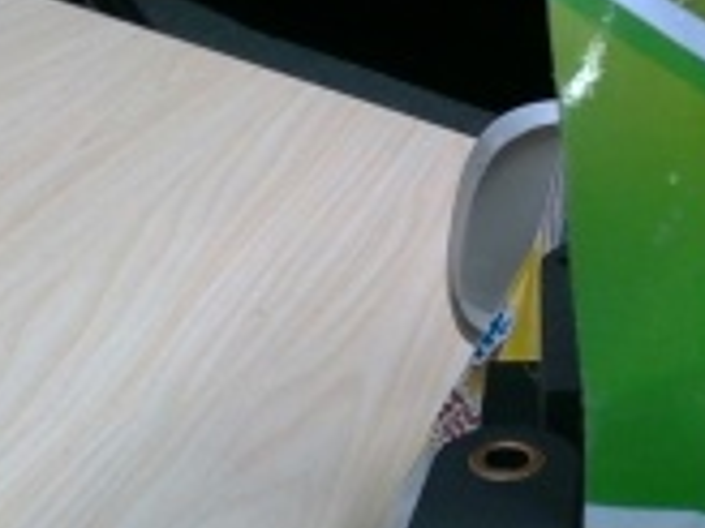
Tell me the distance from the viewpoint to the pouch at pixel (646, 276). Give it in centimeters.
6.4 centimeters

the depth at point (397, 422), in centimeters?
38.7 centimeters

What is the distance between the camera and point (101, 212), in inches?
18.8 inches

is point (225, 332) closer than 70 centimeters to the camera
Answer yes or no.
yes

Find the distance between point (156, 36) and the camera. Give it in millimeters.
616 millimeters

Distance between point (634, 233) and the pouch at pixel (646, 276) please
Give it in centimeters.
0.3 centimeters

